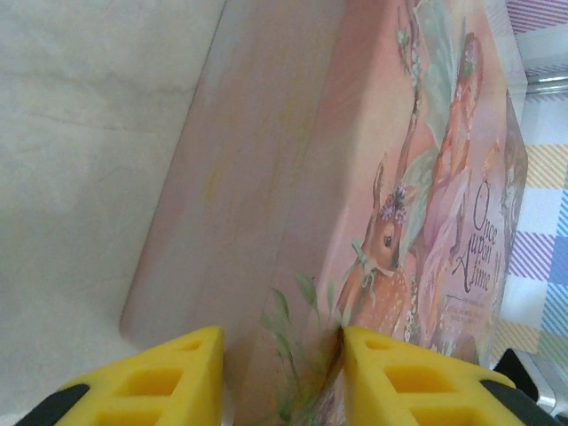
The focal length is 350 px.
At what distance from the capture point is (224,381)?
0.086m

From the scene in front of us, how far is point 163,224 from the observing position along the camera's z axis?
129 millimetres

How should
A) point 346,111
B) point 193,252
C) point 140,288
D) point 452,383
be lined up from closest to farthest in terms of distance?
point 452,383
point 346,111
point 193,252
point 140,288

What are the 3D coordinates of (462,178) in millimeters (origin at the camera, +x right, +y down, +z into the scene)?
(75, -14, 142)

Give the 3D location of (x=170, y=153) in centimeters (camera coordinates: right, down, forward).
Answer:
(-4.4, -2.5, 14.2)

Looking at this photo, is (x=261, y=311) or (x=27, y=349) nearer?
(x=261, y=311)

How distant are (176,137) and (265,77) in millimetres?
51

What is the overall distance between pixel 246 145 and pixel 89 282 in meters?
0.076

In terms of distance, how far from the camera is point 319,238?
3.17 inches

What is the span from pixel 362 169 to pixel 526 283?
0.746 metres

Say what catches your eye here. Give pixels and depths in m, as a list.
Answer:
- pink illustrated rectangular tin box (266, 177): 0.097 m

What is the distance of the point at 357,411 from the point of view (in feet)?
0.234

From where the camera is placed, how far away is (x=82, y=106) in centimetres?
11.7

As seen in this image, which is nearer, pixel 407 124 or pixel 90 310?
pixel 407 124

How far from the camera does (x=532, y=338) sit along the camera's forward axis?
638 mm

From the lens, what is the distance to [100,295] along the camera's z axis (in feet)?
0.421

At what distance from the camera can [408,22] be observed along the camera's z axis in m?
0.090

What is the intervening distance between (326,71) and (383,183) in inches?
1.31
